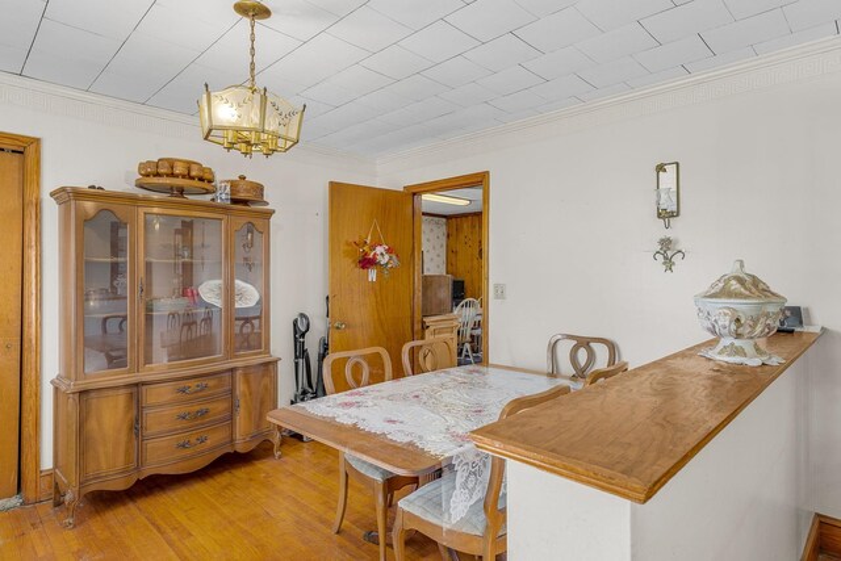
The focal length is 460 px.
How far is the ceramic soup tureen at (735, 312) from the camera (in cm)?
141.5
